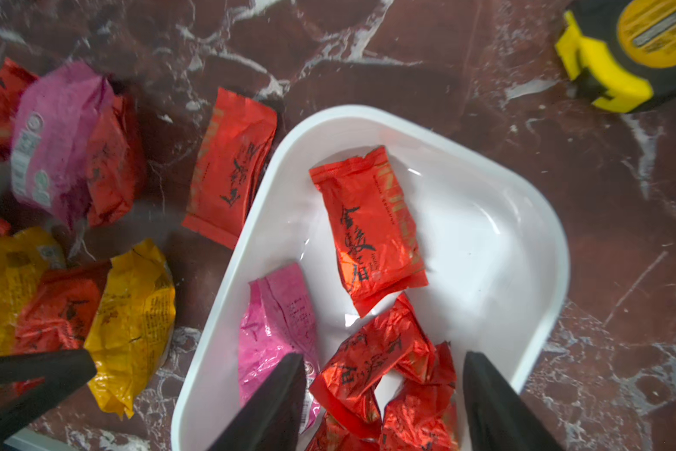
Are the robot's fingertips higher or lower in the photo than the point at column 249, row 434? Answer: higher
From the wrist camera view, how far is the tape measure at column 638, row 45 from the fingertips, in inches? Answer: 7.9
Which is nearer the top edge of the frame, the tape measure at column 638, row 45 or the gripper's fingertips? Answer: the tape measure at column 638, row 45
